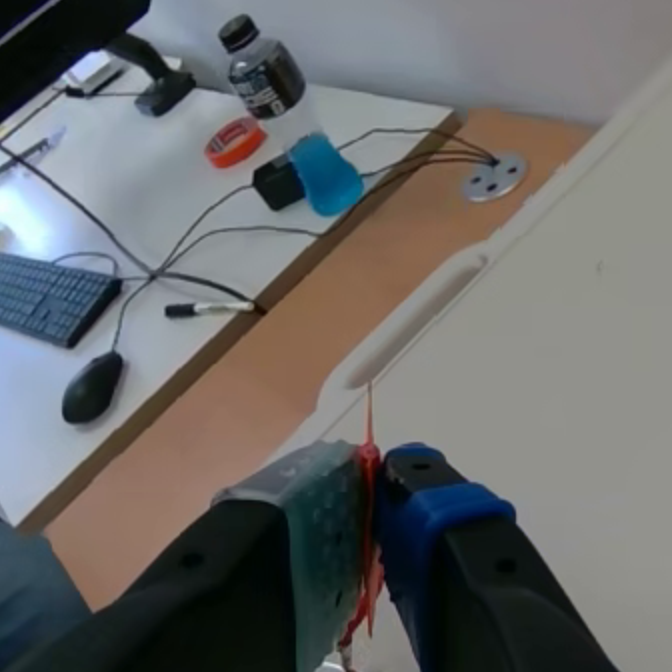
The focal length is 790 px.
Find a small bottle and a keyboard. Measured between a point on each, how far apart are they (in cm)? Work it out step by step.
Small bottle: pixel (265, 75), depth ≈ 78.7 cm
Keyboard: pixel (47, 301), depth ≈ 106.4 cm
Difference in the image plane ≈ 40.3 cm
Depth difference = 106.4 - 78.7 = 27.7 cm
Total distance = √(difference in the image plane² + depth difference²) = √(40.3² + 27.7²) = 48.9 cm
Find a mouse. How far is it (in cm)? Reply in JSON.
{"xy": [91, 391], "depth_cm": 87.1}
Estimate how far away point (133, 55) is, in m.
1.35
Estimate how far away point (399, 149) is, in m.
0.94
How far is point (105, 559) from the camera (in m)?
0.74
